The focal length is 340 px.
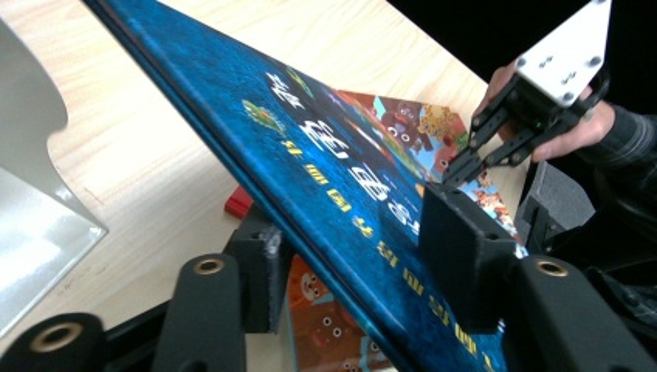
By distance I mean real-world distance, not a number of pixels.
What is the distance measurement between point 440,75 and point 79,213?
1.600ft

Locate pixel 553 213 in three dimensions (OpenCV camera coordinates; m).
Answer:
(1.101, 0.131, 1.631)

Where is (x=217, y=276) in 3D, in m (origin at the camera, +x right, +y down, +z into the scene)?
(-0.021, 0.017, 0.063)

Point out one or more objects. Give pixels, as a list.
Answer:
- cover [333,169]

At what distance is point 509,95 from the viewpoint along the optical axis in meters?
0.315

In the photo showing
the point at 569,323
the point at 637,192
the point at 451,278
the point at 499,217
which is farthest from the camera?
the point at 637,192

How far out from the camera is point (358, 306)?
7.3 cm

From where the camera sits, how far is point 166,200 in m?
0.263

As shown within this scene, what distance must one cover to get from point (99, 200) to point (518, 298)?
0.892 ft

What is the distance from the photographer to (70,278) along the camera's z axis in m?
0.215

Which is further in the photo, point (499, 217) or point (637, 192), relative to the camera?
point (637, 192)

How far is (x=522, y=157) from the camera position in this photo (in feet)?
1.019

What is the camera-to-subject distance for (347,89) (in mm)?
417

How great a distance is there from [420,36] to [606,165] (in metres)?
0.329

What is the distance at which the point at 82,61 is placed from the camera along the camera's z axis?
0.295 meters

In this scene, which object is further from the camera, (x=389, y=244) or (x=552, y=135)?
(x=552, y=135)

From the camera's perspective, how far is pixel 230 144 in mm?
80

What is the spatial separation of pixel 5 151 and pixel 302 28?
1.131 feet
